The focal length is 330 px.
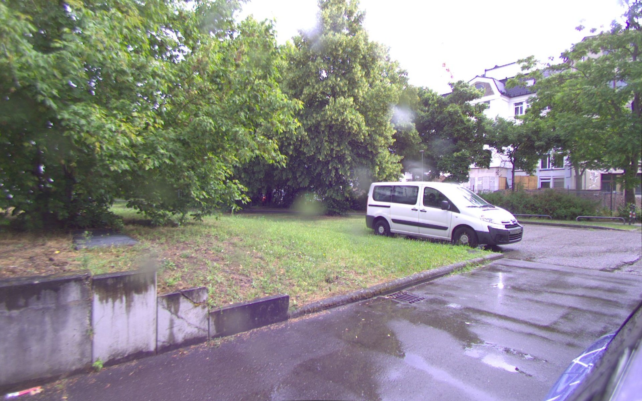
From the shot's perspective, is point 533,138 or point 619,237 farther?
point 533,138

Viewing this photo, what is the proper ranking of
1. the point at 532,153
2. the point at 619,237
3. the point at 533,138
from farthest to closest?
the point at 532,153 > the point at 533,138 > the point at 619,237

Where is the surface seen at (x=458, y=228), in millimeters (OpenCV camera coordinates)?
(4046, 861, 9482)

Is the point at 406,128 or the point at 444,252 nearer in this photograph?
the point at 444,252

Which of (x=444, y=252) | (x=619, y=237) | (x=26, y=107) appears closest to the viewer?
(x=26, y=107)

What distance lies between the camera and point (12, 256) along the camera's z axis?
3.44 m

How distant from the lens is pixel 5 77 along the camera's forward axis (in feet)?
11.9

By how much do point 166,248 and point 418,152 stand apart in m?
23.5

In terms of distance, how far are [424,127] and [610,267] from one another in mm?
21989

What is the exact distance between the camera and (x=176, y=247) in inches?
186

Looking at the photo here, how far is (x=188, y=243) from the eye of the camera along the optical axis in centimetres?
516

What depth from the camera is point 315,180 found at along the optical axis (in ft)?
66.4

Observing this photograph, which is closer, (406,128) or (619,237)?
(619,237)

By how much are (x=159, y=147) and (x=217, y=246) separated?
176cm

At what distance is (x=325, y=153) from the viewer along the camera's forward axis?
1775 centimetres

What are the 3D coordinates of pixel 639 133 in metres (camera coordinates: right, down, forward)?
(16.86, -3.17, 17.34)

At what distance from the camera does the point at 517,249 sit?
8981 mm

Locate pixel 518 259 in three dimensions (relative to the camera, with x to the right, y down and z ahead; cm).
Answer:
(467, 139, 769)

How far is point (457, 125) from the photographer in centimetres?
2428

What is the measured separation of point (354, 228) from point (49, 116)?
9583mm

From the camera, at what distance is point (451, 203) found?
9.43 meters

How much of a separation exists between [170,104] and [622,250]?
1135 cm

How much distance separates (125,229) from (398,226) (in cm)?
790
